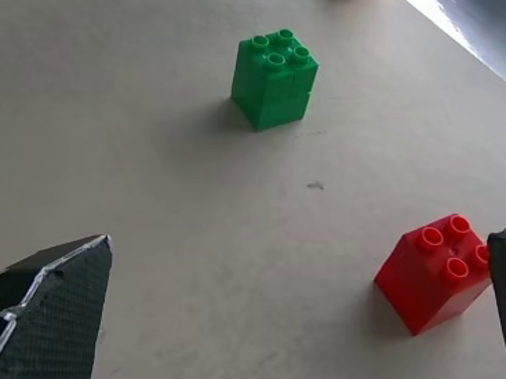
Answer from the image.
From the image, the width of the green cube at x=273, y=76 is estimated at 0.047 m.
To fit around the red cube at x=436, y=272, the fingers should spread 0.045 m.
